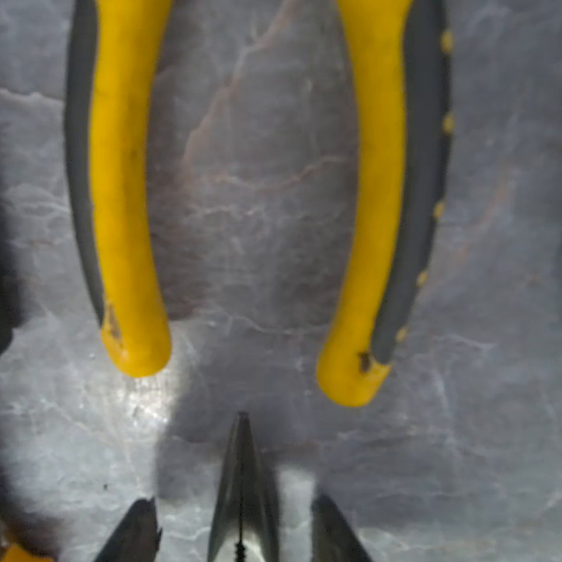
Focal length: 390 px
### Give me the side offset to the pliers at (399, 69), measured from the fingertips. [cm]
2.1 cm to the right, approximately.

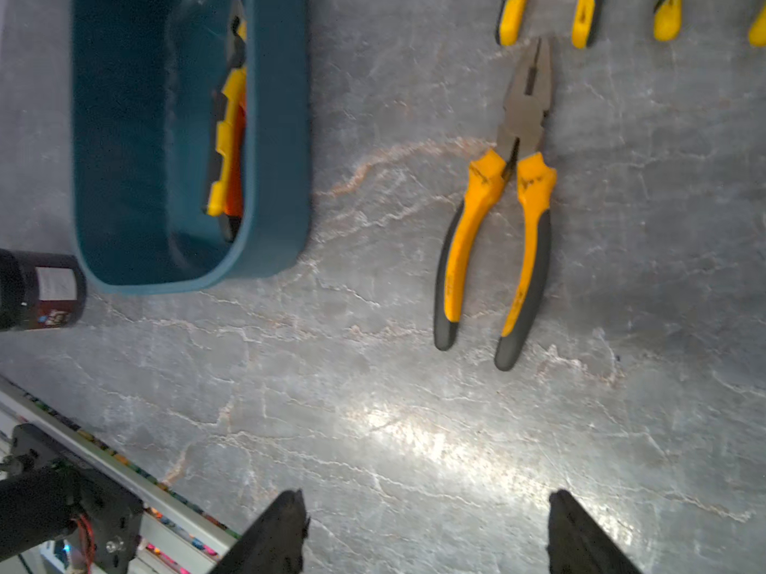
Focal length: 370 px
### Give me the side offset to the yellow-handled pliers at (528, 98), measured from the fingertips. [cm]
5.5 cm to the right, approximately.

